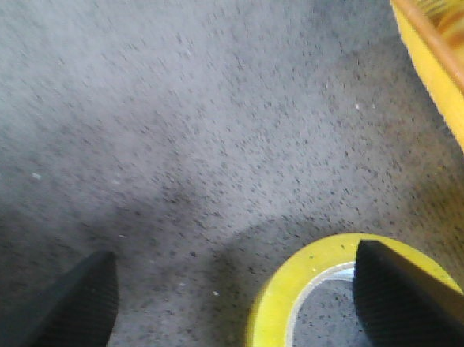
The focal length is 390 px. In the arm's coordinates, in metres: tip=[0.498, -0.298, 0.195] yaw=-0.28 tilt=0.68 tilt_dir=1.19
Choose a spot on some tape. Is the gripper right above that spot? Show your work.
Tape: at (326, 259)
Where the gripper would land: (219, 293)
Error right in the picture ≈ 0.048 m
Error up in the picture ≈ 0.016 m
Picture right, in the arm's axes = (cos(yaw), sin(yaw)) = (cos(-0.28), sin(-0.28)) = (0.961, -0.276)
Picture up, in the arm's axes = (-sin(yaw), cos(yaw)) = (0.276, 0.961)
Move = error right · picture right + error up · picture up = 0.048 · (0.961, -0.276) + 0.016 · (0.276, 0.961) = (0.051, 0.002) m
Target = tip + move = (0.498, -0.298) + (0.051, 0.002) = (0.549, -0.296) m
Length of the move = √(0.051² + 0.002²) = 0.051 m
Lined up (within 0.02 m)? 0.051 ≥ 0.02, so no
